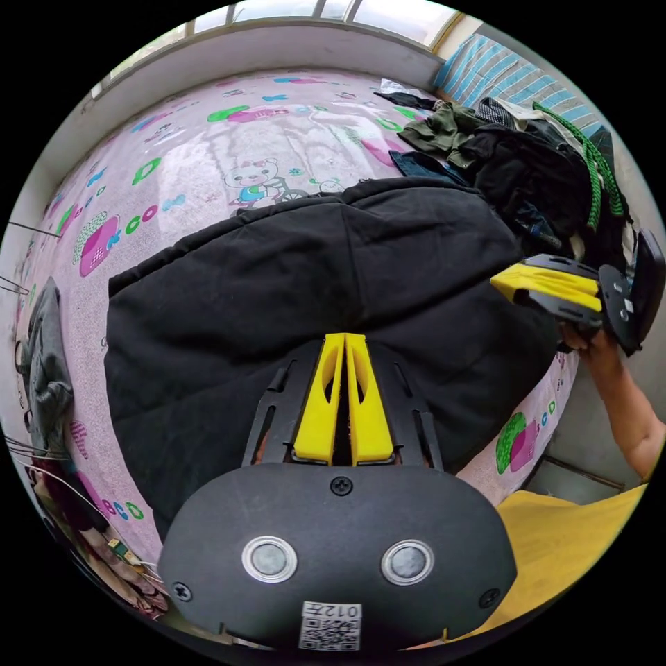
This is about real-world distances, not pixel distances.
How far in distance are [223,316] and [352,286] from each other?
0.442ft

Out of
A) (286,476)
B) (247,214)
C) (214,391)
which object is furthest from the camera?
(247,214)

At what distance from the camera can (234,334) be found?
171 millimetres

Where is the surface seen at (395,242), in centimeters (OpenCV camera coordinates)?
(7.5, -12.1, 22.0)

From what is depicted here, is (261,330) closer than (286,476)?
No

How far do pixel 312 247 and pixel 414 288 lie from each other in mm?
123

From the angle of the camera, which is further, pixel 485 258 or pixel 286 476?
pixel 485 258

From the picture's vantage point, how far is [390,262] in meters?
0.21

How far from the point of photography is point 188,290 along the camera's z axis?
0.17 m

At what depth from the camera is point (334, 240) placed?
0.21m

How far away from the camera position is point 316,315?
0.19 m

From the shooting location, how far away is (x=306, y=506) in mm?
41

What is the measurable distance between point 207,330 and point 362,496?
19.0 centimetres

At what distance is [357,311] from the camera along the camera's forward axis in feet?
0.64

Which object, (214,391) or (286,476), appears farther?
(214,391)

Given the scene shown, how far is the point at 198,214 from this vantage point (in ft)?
0.87

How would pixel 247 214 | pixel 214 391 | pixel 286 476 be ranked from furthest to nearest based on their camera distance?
pixel 247 214, pixel 214 391, pixel 286 476

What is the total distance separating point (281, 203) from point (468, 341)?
0.991ft

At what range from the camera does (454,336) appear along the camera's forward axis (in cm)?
19.5

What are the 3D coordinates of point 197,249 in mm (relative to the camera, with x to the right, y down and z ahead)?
(-171, -110, 189)

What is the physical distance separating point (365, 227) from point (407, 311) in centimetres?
12.4

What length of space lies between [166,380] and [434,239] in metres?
0.36

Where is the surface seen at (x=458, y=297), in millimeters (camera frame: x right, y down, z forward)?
(150, -51, 208)
